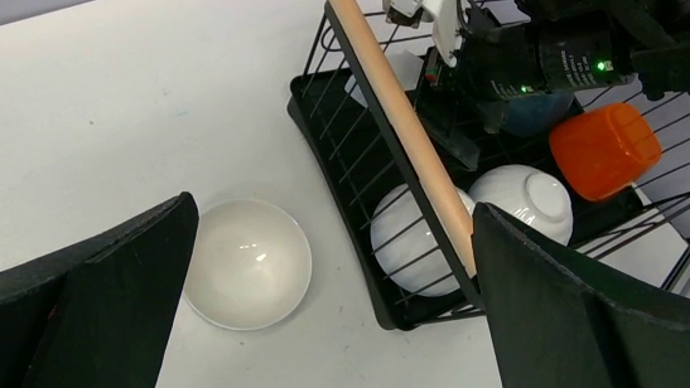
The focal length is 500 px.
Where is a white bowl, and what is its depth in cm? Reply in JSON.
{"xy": [251, 258], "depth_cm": 47.1}
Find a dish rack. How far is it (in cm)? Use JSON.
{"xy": [375, 148], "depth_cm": 57.1}
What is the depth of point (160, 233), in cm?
12.2
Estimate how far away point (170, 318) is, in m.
0.131
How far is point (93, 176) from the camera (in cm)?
48.2
